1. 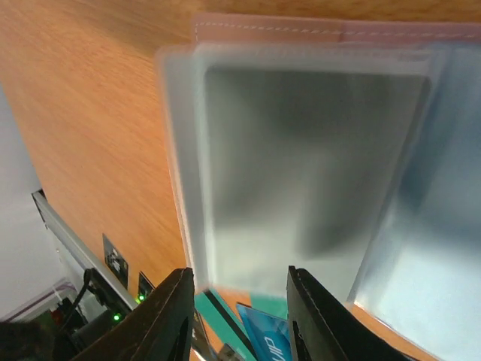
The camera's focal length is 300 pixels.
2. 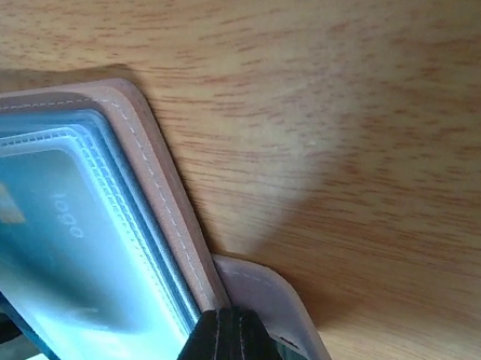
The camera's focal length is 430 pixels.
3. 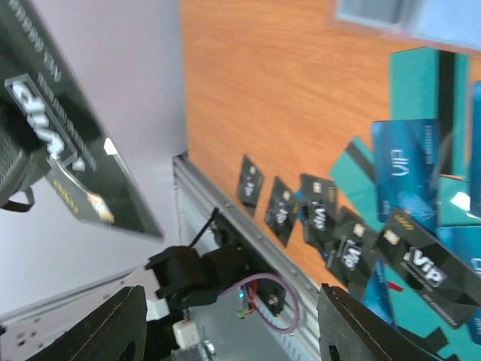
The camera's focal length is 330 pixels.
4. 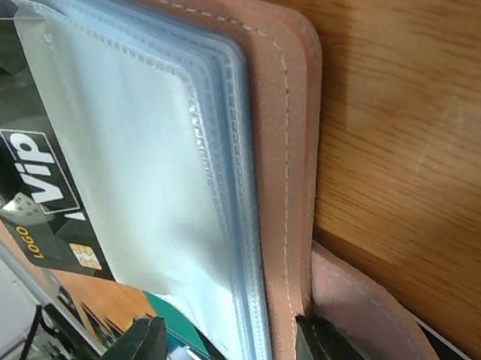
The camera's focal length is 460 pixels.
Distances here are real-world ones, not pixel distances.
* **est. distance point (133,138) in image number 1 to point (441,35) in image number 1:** 0.178 m
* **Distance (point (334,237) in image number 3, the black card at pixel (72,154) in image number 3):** 0.291 m
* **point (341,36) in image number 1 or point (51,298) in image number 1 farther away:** point (51,298) in image number 1
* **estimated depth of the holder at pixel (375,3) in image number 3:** 0.233 m
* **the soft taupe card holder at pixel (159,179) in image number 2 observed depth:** 0.077 m
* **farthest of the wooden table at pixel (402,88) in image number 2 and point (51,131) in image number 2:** point (51,131) in image number 2
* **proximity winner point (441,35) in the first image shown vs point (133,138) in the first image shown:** point (441,35) in the first image shown
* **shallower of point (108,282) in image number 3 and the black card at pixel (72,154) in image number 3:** the black card at pixel (72,154) in image number 3
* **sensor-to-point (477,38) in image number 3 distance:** 0.187 m
